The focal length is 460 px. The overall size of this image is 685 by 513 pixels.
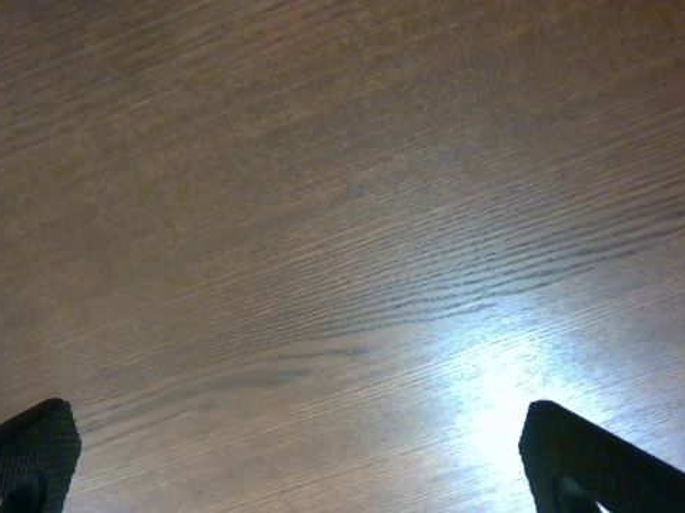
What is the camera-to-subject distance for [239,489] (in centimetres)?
28.5

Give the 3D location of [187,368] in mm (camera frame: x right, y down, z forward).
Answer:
(-90, 65, 261)

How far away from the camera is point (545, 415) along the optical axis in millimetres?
92

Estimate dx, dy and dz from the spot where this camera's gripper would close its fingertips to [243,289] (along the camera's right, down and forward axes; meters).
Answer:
(-0.046, -0.016, 0.159)

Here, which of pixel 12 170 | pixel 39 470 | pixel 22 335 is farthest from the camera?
pixel 22 335

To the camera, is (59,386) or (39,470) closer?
(39,470)

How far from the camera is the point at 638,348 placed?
289 mm

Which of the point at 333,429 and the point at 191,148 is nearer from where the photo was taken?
the point at 191,148

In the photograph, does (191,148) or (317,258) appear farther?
(317,258)

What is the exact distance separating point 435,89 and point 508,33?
43 mm

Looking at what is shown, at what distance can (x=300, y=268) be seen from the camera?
25.4 centimetres

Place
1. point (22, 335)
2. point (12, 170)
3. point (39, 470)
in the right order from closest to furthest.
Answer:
point (39, 470)
point (12, 170)
point (22, 335)

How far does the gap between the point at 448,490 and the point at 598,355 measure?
0.124 meters

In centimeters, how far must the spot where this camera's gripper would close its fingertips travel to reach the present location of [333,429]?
19.9

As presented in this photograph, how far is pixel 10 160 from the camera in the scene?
22.2cm

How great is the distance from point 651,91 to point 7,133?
32.9 centimetres

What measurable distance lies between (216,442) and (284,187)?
0.525ft

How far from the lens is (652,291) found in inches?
11.01

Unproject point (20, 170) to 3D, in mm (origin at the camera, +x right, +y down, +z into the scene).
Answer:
(-167, -45, 224)

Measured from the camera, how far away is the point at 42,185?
0.745 feet

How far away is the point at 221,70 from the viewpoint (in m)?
0.224

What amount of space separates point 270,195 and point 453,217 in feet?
0.324

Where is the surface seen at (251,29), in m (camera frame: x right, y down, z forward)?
(-0.044, -0.111, 0.221)

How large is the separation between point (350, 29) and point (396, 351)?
0.572 feet

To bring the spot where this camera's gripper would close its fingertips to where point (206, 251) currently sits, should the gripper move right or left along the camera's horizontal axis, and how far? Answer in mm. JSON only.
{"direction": "left", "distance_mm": 64}

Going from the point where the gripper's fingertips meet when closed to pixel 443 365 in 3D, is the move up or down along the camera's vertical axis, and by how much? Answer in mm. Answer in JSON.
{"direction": "down", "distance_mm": 29}

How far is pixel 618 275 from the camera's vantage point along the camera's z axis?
27.5cm
